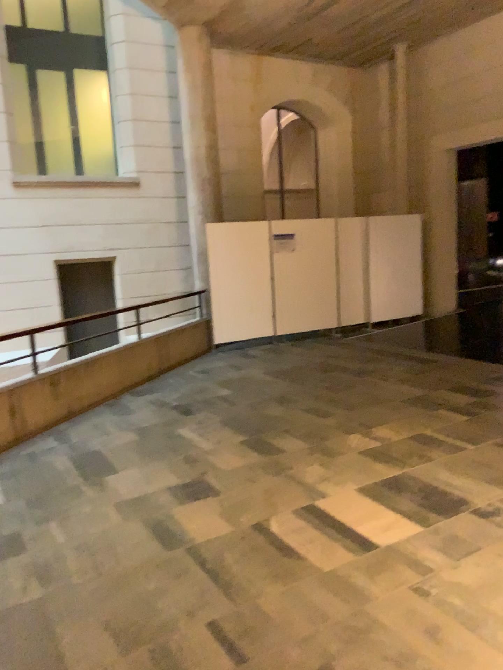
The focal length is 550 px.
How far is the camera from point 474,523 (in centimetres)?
302

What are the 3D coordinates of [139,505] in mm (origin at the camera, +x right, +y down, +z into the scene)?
(-709, 1074, 3455)

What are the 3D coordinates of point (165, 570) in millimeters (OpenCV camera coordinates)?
(-431, 1173, 2734)

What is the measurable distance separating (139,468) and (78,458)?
1.95 ft

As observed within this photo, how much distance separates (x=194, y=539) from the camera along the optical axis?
3.01 meters

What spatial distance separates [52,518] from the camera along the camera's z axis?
3361mm

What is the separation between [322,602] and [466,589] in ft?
2.13

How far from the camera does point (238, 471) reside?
3893mm

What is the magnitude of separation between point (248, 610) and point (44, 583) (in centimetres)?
104

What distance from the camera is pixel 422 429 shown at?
175 inches

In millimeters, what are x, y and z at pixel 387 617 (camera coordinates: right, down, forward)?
(562, 1185, 2305)

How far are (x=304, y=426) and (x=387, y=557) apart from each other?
2.02 metres

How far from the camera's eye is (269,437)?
453 cm

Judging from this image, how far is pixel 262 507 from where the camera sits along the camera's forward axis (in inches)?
131

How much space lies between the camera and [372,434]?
4410 millimetres

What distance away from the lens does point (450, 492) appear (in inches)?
133
